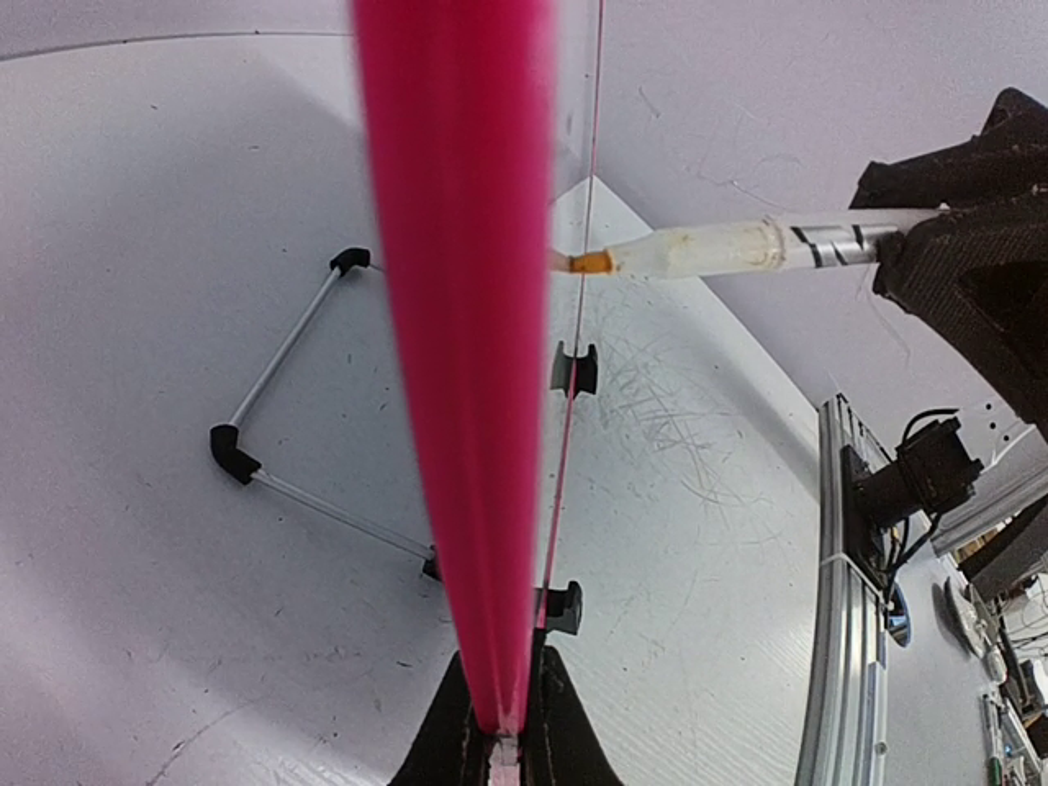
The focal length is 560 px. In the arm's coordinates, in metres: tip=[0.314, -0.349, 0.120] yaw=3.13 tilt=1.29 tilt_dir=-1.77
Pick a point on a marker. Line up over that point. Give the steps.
Marker: at (824, 238)
Going straight down, the gripper lands at: (328, 727)
Offset right in the picture ≈ 0.013 m
Offset up in the picture ≈ 0.051 m
Picture right, in the arm's axes = (cos(yaw), sin(yaw)) = (cos(3.13), sin(3.13)) = (-1.000, 0.012)
Picture up, in the arm's axes = (-sin(yaw), cos(yaw)) = (-0.012, -1.000)
Move = offset right × picture right + offset up × picture up = 0.013 × (-1.000, 0.012) + 0.051 × (-0.012, -1.000) = (-0.014, -0.051) m
New position = tip + move = (0.314, -0.349) + (-0.014, -0.051) = (0.300, -0.400) m
Distance to move = √((-0.014)² + (-0.051)²) = 0.053 m
Lined up already (within 0.02 m)? 0.053 ≥ 0.02, so no
